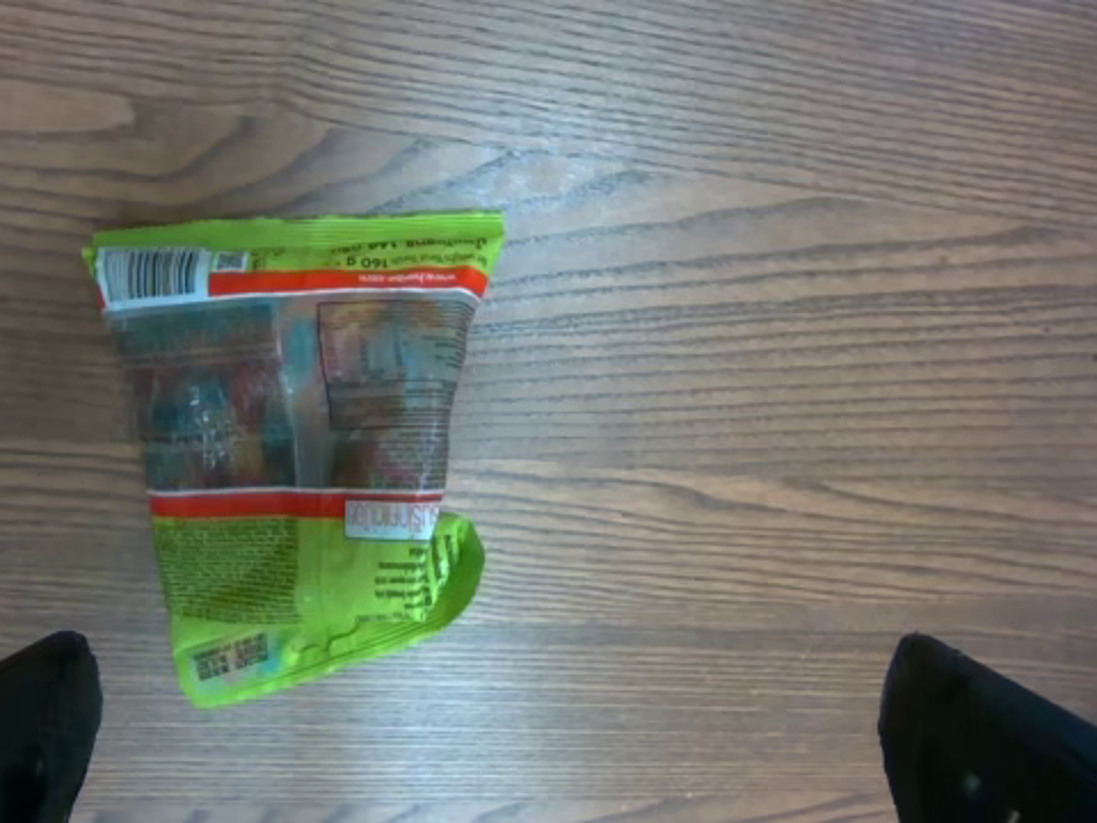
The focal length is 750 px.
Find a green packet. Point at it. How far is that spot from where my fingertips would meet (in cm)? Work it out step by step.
Where the fingertips would meet: pixel (470, 676), depth ≈ 9.5 cm
Green packet: pixel (289, 321), depth ≈ 24.5 cm
Ahead = object depth - fingertip depth = 24.5 - 9.5 = 15.0 cm
Right of the fingertips ≈ -6.1 cm
Down from the fingertips ≈ -6.4 cm
Distance = sqrt(ahead^2 + right^2 + down^2) = sqrt(15.0^2 + (-6.1)^2 + (-6.4)^2) = 17.4 cm
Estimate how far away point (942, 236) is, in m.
0.312
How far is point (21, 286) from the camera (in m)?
0.261
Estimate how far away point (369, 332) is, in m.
0.245
